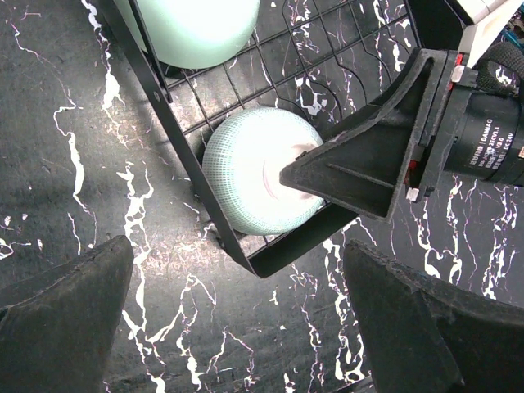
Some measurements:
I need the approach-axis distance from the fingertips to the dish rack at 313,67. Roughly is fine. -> Around 24 cm
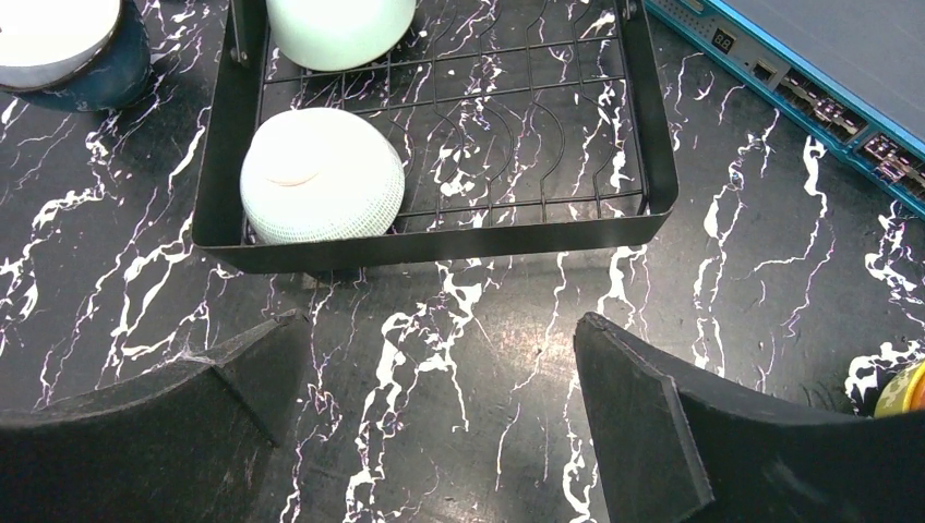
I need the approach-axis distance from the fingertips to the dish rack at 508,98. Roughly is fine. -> Around 25 cm
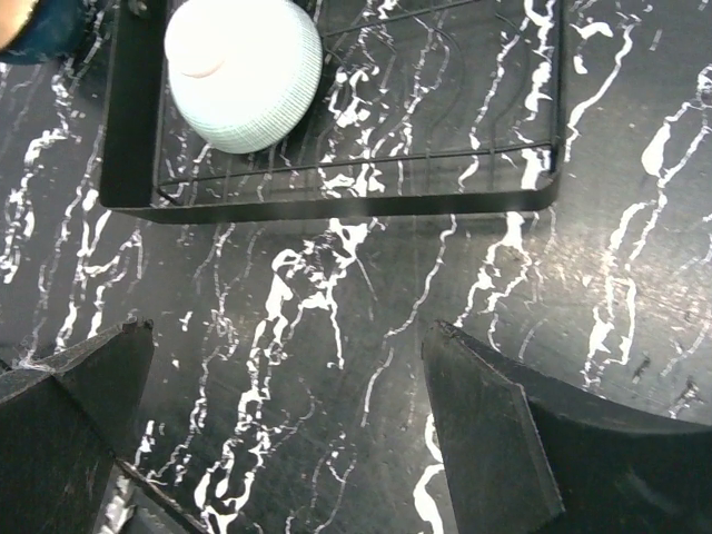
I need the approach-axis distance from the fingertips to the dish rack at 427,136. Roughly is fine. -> Around 18 cm
